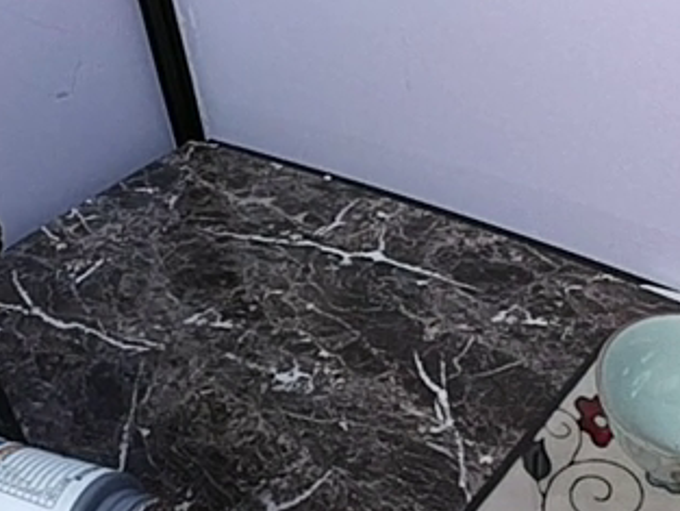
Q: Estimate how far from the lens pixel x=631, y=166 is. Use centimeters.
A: ~57.4 cm
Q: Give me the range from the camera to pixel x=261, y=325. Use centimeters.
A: ~59.4 cm
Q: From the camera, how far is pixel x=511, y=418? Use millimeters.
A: ~484 mm
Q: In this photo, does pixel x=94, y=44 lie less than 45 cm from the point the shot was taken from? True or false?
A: False
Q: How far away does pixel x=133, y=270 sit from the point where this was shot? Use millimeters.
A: ~682 mm
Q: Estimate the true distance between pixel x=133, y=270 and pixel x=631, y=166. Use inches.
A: ~17.8 in
